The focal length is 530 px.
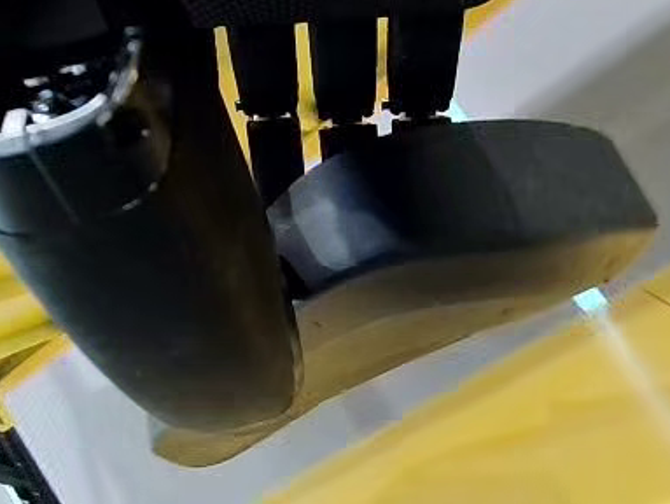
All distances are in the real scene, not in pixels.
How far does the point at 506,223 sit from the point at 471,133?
0.020 metres

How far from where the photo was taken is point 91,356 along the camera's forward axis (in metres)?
0.071

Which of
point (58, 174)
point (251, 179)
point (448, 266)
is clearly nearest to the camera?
point (58, 174)

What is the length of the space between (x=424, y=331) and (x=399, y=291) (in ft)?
0.076

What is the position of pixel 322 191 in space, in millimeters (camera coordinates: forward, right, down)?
(101, -2, -12)

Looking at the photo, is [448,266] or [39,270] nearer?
[39,270]

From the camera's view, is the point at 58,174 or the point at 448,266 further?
the point at 448,266

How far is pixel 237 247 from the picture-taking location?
67 millimetres

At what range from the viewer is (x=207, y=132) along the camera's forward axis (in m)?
0.059

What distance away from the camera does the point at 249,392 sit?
8.4cm

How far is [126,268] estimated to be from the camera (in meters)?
0.059

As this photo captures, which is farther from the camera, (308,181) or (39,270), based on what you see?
(308,181)

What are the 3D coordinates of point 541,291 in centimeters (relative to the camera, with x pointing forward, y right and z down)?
(11.3, 4.2, 0.8)

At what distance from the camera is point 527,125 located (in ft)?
0.368

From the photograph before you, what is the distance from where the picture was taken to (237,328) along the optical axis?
7.3cm

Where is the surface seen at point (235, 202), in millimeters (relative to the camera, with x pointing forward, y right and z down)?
(65, -13, -6)

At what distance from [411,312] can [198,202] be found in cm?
5.8

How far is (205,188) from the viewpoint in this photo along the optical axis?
0.059 m

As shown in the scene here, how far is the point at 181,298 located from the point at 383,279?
0.133 ft

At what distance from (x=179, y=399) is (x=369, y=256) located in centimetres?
3.9

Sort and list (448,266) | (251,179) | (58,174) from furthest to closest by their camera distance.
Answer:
(448,266)
(251,179)
(58,174)

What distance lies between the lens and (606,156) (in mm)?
121

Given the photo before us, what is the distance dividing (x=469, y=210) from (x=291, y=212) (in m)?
0.033
